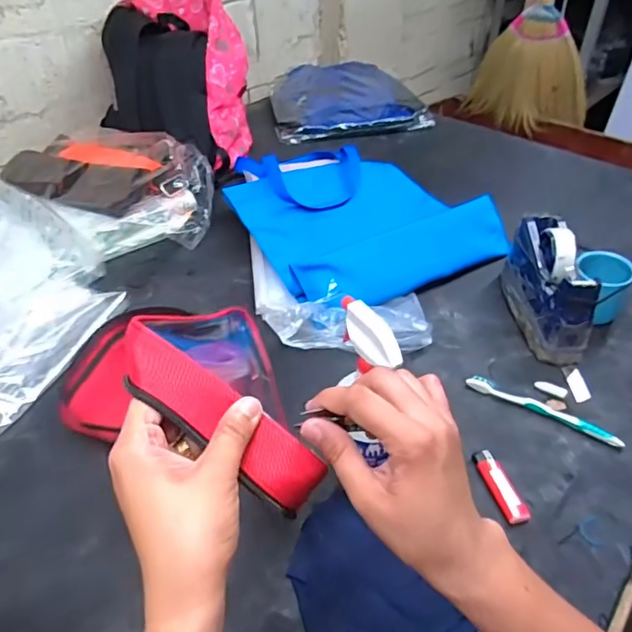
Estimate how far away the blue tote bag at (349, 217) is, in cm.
88.5
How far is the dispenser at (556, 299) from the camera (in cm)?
71.3
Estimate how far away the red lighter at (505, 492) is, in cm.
54.3
